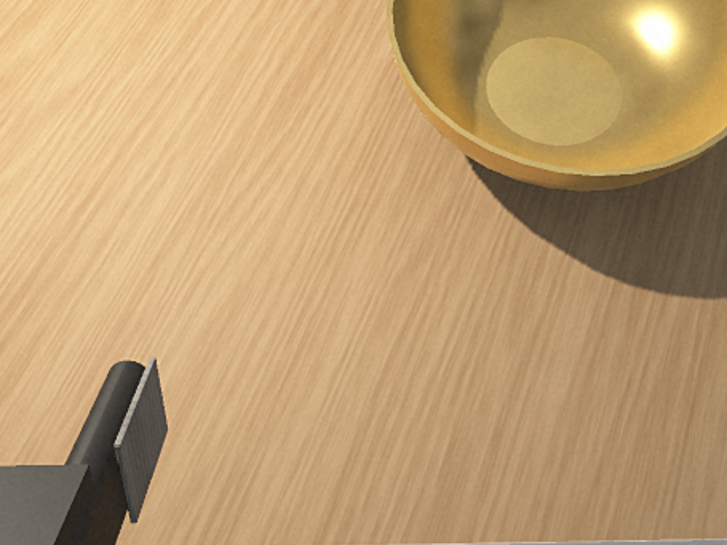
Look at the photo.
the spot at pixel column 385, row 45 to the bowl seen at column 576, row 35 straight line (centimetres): 11.4
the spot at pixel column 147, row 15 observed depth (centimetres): 47.7
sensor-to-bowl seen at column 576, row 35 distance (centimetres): 45.6
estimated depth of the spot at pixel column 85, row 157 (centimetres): 43.5
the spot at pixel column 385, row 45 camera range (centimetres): 46.3
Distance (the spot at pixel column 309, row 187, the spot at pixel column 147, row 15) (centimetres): 16.2
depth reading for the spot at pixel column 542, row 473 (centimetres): 35.6
